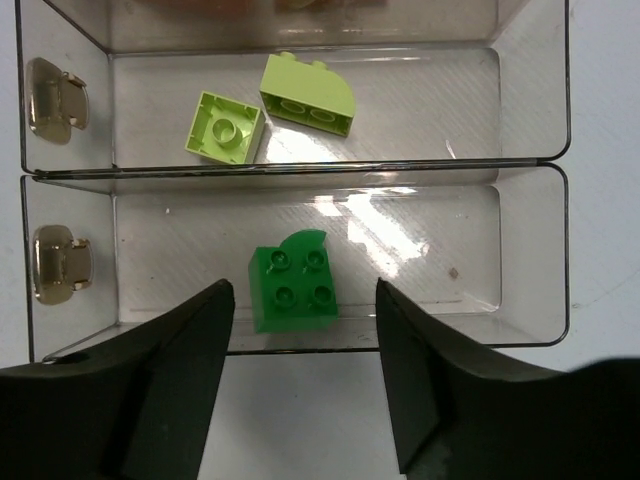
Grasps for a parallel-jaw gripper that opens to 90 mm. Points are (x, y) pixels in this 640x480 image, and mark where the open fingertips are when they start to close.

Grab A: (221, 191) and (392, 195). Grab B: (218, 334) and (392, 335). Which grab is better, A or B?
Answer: B

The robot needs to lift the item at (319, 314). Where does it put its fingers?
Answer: [[233, 260], [394, 314]]

